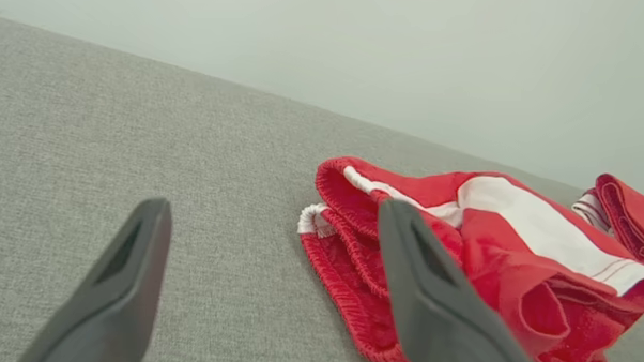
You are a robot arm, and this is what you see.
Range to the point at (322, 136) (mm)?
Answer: 391 mm.
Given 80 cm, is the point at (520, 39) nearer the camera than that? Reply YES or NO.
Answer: YES.
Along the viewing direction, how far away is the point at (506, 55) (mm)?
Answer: 625 mm.
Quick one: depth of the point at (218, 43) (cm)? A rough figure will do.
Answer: 54 cm.
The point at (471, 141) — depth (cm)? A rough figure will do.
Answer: 69 cm.
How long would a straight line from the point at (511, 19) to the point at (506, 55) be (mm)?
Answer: 41 mm.
